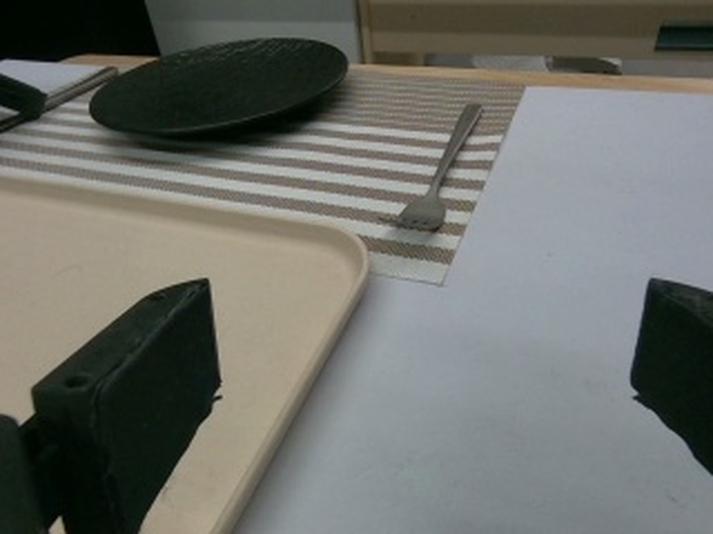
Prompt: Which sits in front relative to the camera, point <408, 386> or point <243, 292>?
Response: Should be point <408, 386>.

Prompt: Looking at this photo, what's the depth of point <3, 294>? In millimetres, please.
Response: Approximately 243 millimeters.

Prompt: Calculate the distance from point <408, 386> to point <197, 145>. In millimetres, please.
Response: Straight line: 260 millimeters.

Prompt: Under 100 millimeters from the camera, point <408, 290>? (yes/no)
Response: no

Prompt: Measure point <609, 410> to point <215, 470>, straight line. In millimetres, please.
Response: They're about 135 millimeters apart.

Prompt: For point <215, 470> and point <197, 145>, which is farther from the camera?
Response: It would be point <197, 145>.

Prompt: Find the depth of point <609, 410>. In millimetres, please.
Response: 163 millimeters.

